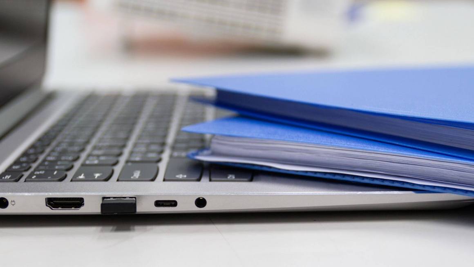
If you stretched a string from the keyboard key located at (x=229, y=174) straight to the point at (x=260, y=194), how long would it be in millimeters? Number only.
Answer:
20
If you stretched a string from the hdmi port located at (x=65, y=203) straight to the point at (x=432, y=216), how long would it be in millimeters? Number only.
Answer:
146
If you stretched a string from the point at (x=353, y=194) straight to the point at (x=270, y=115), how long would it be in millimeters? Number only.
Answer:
63
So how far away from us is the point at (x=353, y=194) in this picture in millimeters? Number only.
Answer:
255
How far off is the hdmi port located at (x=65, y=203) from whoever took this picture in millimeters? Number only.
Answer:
258
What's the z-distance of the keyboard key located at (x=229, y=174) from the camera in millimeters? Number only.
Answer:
271
